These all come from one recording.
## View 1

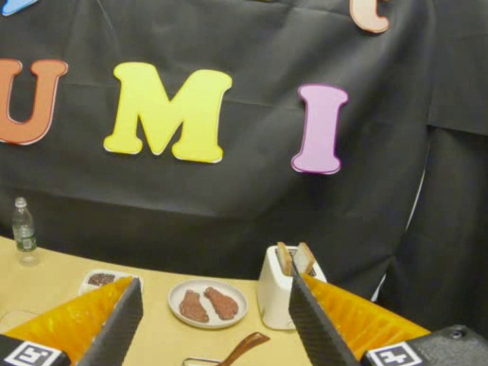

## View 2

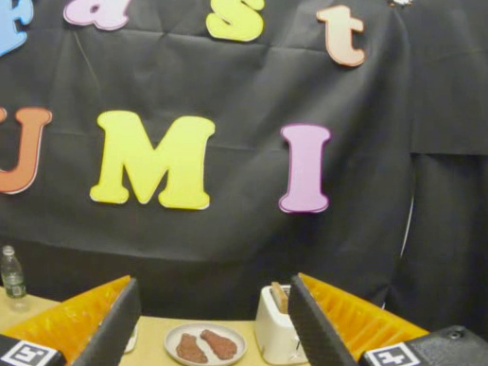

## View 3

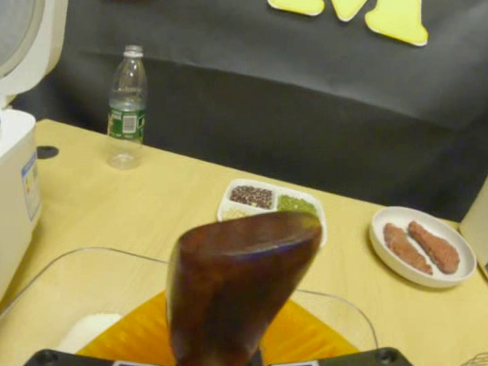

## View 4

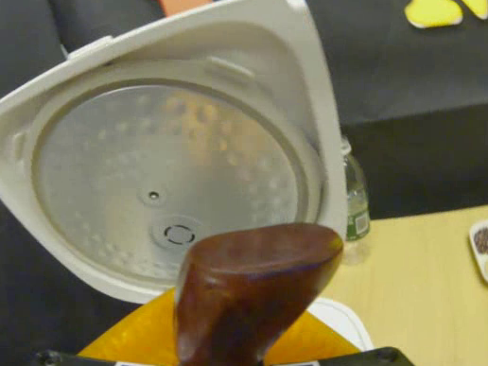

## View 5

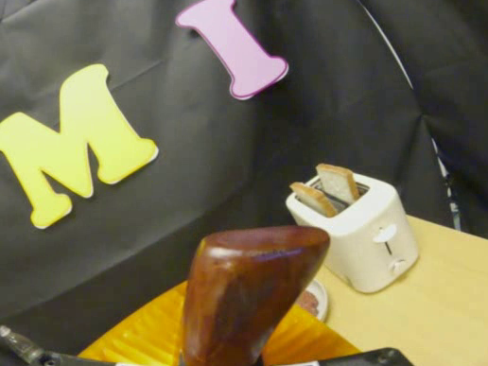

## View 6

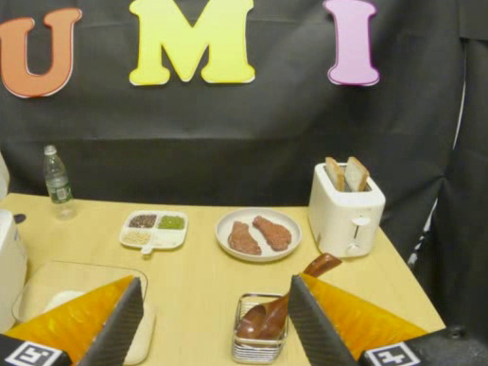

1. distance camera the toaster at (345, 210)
About 571 mm.
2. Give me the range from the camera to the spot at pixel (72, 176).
About 874 mm.
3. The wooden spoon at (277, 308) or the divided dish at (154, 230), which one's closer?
The wooden spoon.
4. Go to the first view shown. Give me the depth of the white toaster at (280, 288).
About 621 mm.
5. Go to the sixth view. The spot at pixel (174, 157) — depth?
About 882 mm.
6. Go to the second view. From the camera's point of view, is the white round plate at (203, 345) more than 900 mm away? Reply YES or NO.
NO.
